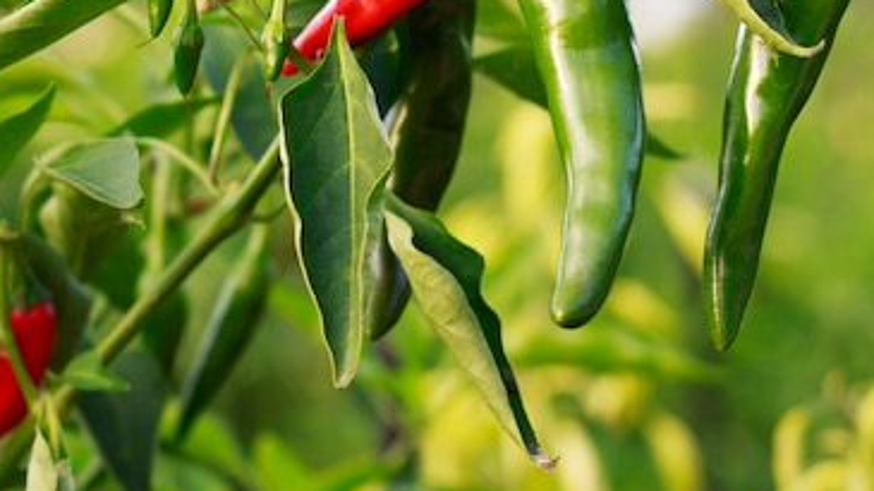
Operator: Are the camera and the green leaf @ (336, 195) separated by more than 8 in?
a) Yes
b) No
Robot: a
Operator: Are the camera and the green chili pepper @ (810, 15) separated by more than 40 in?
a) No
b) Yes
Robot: a
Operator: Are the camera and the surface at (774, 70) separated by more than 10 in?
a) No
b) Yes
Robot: b
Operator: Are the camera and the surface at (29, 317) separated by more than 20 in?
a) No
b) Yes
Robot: b
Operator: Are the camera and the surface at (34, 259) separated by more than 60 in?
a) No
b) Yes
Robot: a
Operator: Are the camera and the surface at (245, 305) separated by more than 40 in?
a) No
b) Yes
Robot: a
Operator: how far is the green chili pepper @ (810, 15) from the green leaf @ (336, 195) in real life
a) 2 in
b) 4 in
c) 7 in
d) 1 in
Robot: b
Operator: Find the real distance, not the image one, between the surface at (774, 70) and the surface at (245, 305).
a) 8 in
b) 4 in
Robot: a
